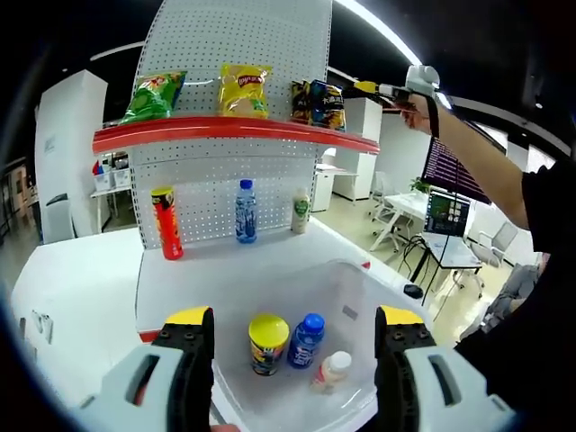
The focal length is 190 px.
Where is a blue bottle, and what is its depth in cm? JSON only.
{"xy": [247, 198], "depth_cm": 57.5}
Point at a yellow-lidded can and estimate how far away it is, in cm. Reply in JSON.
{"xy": [268, 330], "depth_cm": 28.9}
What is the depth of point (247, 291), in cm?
34.3
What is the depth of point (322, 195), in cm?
355.9
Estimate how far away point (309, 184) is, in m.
0.790
